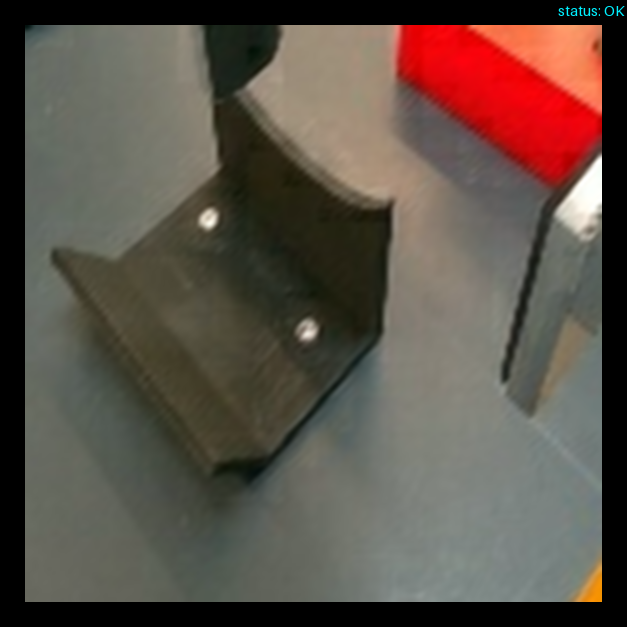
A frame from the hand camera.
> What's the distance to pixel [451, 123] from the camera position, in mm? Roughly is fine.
411 millimetres
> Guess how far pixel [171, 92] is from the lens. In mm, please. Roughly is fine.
426 millimetres
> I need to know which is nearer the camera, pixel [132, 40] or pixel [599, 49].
pixel [599, 49]
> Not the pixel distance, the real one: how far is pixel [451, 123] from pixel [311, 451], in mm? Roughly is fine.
185 millimetres
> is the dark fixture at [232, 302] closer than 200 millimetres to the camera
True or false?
false
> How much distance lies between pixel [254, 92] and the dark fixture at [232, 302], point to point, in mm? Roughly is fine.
126 millimetres
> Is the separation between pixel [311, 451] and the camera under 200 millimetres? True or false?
false
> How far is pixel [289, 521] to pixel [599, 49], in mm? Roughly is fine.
247 millimetres
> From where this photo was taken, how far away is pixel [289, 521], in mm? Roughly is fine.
301 millimetres
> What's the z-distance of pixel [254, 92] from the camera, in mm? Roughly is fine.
425 millimetres
